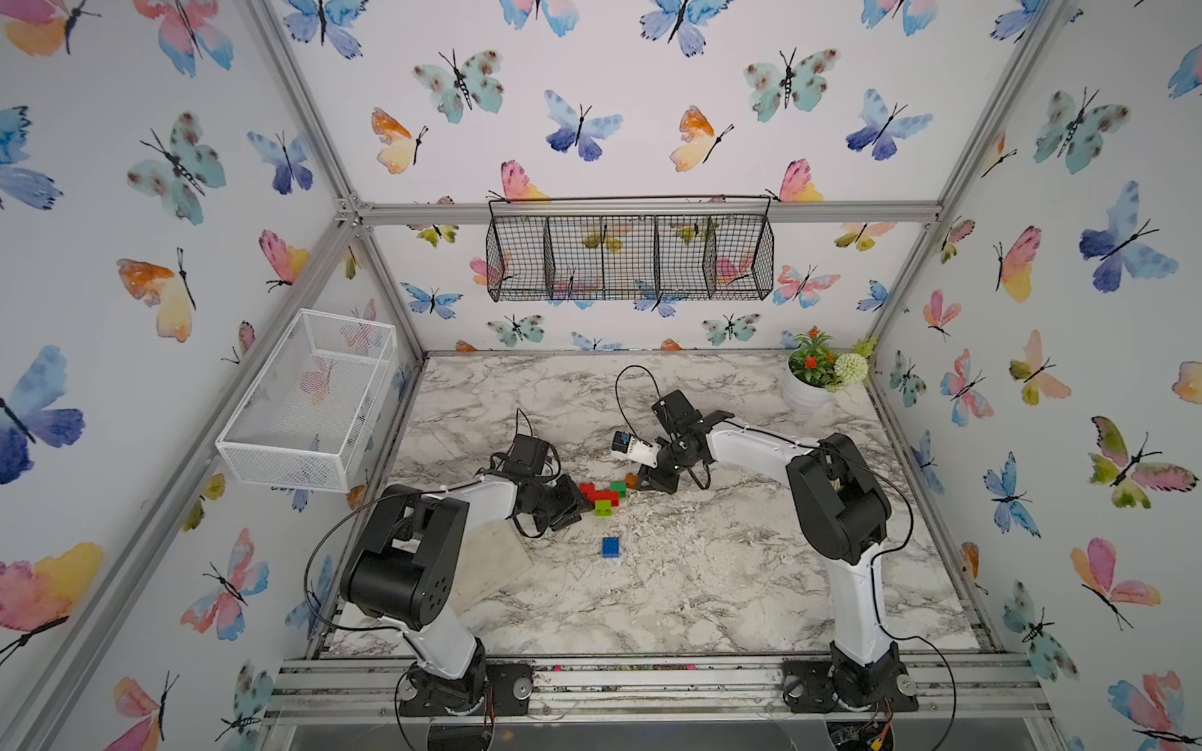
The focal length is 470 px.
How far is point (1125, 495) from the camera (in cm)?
62.1
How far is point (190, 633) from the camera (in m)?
0.62
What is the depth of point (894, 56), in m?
0.77
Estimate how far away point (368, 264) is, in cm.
102.4
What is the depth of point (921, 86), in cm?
80.5
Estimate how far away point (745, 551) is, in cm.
90.6
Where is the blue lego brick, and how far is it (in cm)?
(611, 546), 89.0 cm
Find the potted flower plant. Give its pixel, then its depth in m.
(813, 374), 1.007 m
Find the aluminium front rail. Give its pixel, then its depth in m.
(298, 691), 0.764 m
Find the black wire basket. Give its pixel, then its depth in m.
(568, 246), 0.992 m
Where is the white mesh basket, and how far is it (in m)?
(317, 401), 0.885 m
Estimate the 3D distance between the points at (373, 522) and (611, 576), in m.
0.49
